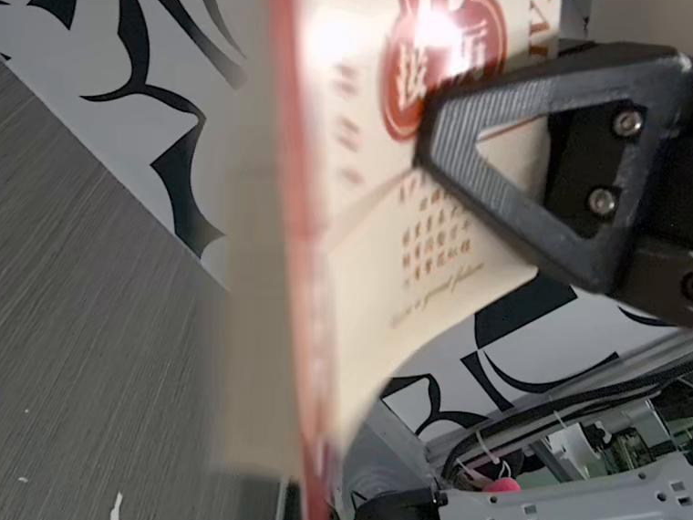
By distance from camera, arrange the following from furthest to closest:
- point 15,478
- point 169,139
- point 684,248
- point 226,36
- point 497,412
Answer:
point 497,412
point 169,139
point 226,36
point 15,478
point 684,248

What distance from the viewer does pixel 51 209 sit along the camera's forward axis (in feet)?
1.672

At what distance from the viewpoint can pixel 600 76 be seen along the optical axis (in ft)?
0.510

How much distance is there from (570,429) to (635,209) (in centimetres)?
74.5

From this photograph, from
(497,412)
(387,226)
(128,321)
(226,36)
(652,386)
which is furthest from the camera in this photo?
(497,412)

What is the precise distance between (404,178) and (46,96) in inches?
24.29

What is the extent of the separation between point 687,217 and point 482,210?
0.066 metres

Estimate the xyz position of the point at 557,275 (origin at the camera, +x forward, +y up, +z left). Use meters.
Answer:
(0.178, -0.004, -0.059)

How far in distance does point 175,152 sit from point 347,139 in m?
0.590

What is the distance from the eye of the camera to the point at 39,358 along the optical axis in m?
0.429

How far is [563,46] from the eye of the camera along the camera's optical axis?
0.175 meters

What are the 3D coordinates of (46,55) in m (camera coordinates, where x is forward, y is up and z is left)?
(0.606, 0.200, 0.312)

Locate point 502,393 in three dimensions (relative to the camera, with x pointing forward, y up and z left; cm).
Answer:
(86.9, -17.1, -21.3)

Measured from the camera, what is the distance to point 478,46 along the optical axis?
14.3 cm

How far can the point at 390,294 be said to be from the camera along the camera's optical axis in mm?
139

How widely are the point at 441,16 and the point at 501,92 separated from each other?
24 millimetres

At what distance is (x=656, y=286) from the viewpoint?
175 mm

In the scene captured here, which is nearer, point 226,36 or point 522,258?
point 522,258

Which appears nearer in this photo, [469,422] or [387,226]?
[387,226]

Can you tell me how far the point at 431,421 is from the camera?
89.6 centimetres

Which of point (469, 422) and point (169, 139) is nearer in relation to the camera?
point (169, 139)

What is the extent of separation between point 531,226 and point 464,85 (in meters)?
0.041

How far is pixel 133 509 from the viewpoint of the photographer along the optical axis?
0.441 meters
